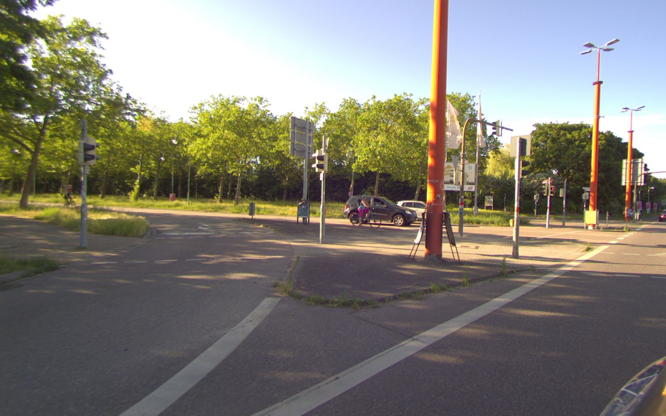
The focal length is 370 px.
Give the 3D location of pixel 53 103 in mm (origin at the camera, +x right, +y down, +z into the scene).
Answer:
(-14687, -5298, 19520)

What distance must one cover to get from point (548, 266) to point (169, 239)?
37.9ft

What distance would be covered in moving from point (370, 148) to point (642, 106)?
115ft

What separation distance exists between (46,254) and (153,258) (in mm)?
2510

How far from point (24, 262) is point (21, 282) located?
1.39m

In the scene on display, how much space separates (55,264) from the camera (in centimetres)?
779

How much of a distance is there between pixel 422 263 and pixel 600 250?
26.2ft

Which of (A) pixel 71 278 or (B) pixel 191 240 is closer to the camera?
(A) pixel 71 278

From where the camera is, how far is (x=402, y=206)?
22296mm

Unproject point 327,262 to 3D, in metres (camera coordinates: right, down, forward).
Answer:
(-0.11, 1.19, 8.44)

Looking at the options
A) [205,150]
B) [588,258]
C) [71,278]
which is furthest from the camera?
[205,150]

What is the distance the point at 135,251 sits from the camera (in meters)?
10.2

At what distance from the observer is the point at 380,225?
21.0 meters

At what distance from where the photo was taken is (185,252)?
9922mm

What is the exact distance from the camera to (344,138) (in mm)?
50081

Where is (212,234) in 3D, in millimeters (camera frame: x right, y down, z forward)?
(-4685, 985, 14424)

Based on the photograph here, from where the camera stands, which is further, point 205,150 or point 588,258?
point 205,150

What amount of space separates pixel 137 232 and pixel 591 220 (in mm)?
28468

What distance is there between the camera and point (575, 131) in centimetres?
5331

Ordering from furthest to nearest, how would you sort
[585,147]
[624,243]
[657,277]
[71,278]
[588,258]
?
[585,147] > [624,243] > [588,258] > [657,277] > [71,278]

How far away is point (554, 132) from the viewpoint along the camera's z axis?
2195 inches

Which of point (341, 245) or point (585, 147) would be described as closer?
point (341, 245)

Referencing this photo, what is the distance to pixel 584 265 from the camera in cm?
941
